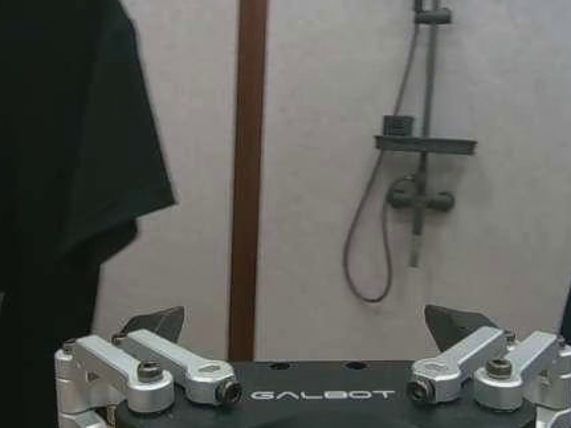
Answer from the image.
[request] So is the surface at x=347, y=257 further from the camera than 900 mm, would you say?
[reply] yes
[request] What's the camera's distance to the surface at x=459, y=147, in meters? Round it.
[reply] 1.38
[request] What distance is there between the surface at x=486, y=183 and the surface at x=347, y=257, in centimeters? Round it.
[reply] 49
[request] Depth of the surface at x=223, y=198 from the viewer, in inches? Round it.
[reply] 66
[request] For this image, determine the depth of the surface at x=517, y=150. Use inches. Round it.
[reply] 56
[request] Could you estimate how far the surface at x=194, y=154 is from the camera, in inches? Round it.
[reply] 66
